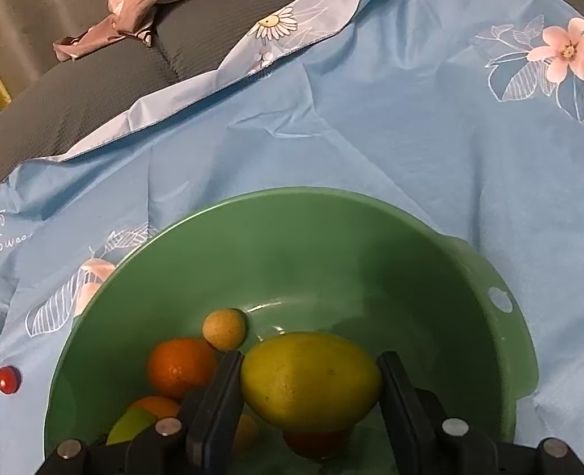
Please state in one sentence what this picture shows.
A dark gripper holds a yellowish-green, fruit-like object over a green bowl containing several other round objects, on a blue floral cloth.
distance camera the point @ (310,381)
I need it in mm. Digits only.
91
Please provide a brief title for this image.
Gripper Holding Fruit-Like Object Over Bowl
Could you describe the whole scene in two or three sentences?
A large green bowl rests on a light blue cloth decorated with flowers and leaves. Inside it are several round, fruit-like objects in orange, brown, green and reddish tones, while a dark gripper holds a smooth yellowish-green one in the foreground. A small red object lies on the cloth at the left, and a dark grey surface is visible beyond the edge of the cloth.
Depth to the point at (186,40), please. I need it in mm. Digits only.
454
